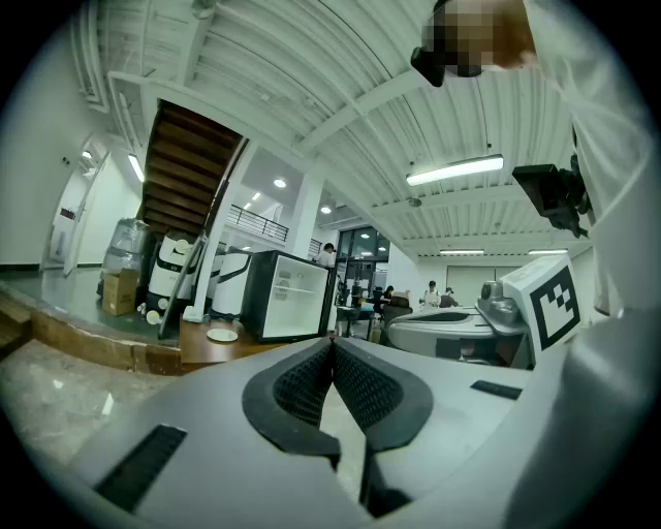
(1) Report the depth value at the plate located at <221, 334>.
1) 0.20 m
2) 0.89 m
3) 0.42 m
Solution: 2)
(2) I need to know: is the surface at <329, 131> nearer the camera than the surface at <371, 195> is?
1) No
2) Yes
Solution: 2)
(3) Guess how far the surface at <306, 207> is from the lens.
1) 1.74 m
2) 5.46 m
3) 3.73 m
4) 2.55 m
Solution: 4)
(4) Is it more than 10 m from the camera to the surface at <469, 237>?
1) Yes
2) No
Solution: 2)
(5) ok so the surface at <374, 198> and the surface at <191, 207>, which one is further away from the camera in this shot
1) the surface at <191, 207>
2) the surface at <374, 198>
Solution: 2)
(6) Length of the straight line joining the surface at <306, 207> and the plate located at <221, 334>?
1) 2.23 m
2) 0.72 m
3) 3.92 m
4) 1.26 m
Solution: 1)
